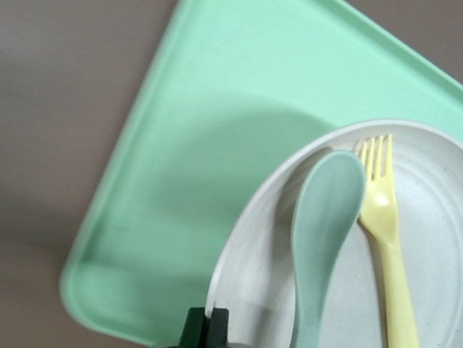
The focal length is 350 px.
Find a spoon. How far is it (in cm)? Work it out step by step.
Pixel: (330, 199)
Edge pixels: (294, 318), (345, 150)
Size in the image = sqrt((345 - 294)^2 + (318 - 150)^2) = 176 px
True size ≈ 8.2 cm
Distance from the camera = focal length * true size / size in the image = 350 * 8.2 / 176 = 16.3 cm
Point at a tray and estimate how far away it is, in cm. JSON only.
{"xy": [258, 71], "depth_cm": 22.7}
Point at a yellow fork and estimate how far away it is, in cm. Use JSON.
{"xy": [377, 215], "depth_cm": 18.0}
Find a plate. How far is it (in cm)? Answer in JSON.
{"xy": [454, 217], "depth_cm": 19.1}
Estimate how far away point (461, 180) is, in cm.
17.9
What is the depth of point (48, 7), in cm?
19.8
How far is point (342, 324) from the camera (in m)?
0.189
